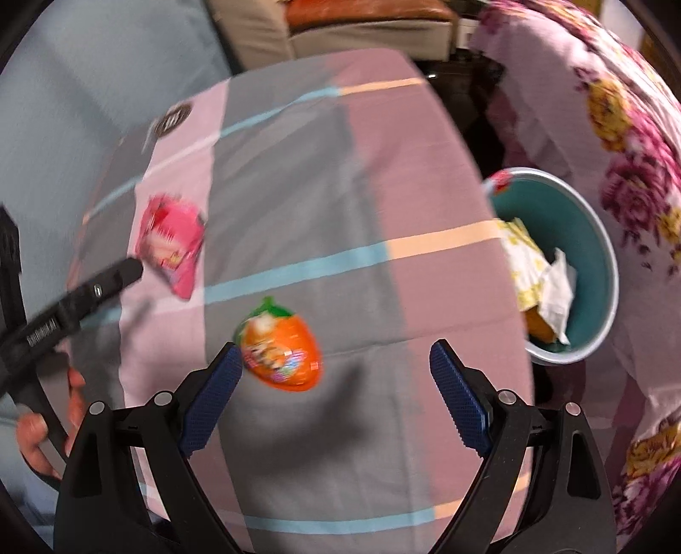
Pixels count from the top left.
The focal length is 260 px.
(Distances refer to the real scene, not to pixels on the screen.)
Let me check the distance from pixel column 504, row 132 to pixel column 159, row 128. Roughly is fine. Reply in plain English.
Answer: Around 76 cm.
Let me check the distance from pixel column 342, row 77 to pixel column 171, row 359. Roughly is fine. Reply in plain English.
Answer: About 37 cm, straight-line.
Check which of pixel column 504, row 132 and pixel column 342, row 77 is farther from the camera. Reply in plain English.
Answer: That would be pixel column 504, row 132.
